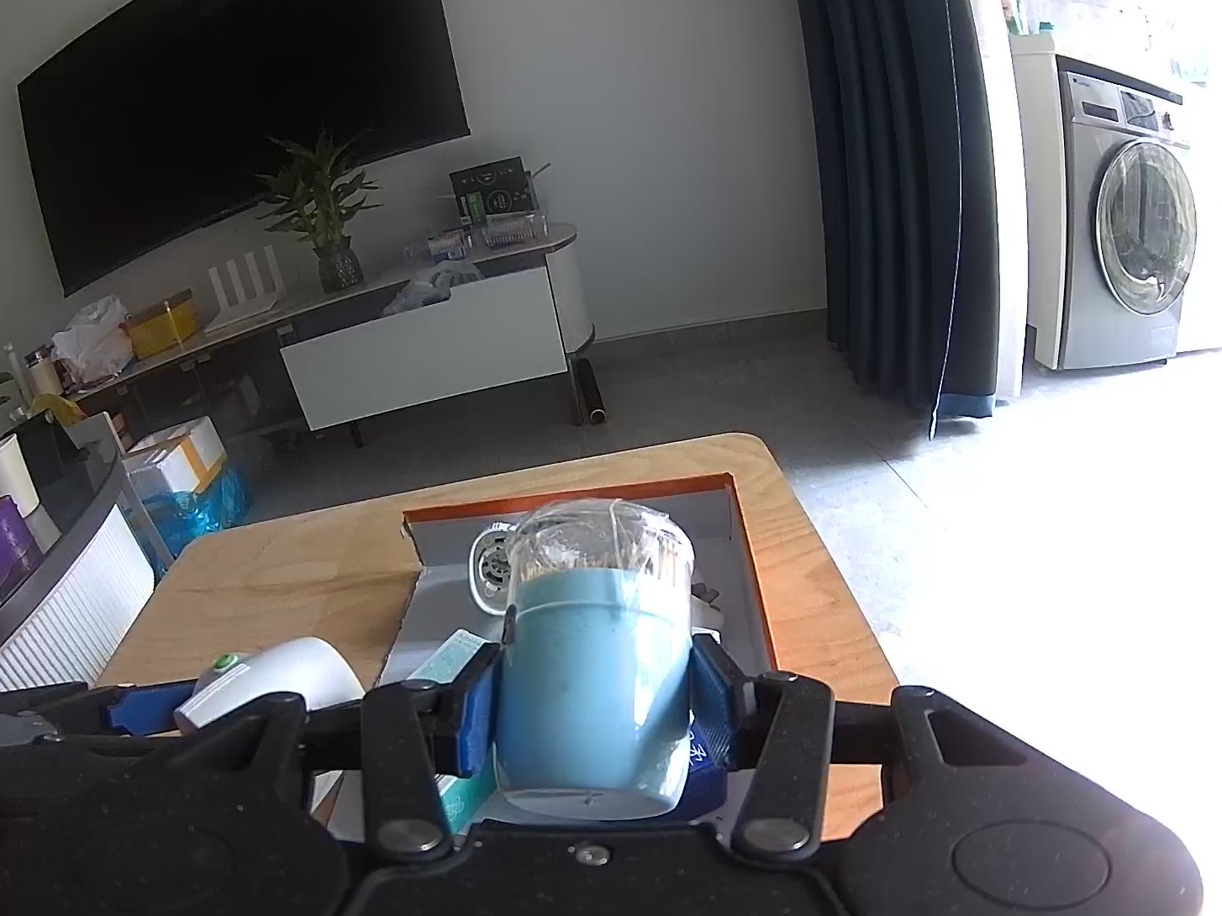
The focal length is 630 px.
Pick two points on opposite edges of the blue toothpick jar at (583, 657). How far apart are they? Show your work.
Actual size ≈ 3.6 cm
Endpoints: (503, 655), (688, 661)
Apparent size = √((688 − 503)² + (661 − 655)²) = 185 px
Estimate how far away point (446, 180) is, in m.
1.460
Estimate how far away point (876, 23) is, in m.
0.882
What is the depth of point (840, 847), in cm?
5.3
